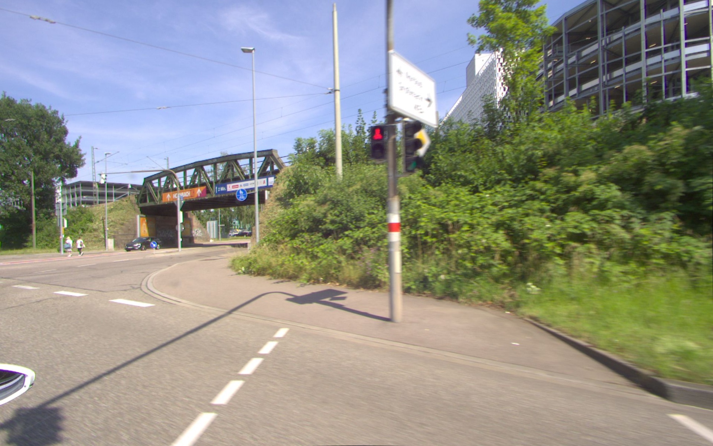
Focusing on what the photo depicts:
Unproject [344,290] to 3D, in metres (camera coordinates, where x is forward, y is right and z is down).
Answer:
(9.10, -0.32, 1.47)

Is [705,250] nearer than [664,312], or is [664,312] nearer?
[664,312]

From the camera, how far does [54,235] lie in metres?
39.4

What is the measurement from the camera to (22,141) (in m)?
40.8

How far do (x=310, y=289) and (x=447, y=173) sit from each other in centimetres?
785

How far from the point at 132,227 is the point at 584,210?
48825 mm

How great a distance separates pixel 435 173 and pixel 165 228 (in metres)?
48.3

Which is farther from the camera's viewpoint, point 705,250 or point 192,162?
point 192,162

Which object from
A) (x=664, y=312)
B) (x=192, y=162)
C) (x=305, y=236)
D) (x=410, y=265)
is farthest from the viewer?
(x=192, y=162)

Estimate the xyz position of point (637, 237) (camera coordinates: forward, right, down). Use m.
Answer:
(6.94, 5.34, 0.14)

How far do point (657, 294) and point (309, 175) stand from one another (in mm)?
14385

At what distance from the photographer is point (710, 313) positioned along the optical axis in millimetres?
4927

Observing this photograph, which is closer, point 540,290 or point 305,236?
point 540,290

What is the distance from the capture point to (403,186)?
11.2m

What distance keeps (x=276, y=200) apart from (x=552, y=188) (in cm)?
1769

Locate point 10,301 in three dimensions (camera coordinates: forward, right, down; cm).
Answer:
(839, -798, 159)

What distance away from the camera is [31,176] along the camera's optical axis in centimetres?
4093

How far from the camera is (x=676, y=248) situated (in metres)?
7.08

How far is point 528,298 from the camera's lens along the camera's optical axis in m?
6.57

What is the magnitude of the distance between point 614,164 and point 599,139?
3.53 metres

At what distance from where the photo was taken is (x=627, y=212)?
7616 millimetres

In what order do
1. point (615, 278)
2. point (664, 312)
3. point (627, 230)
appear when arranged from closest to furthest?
1. point (664, 312)
2. point (615, 278)
3. point (627, 230)

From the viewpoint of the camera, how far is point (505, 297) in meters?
7.13
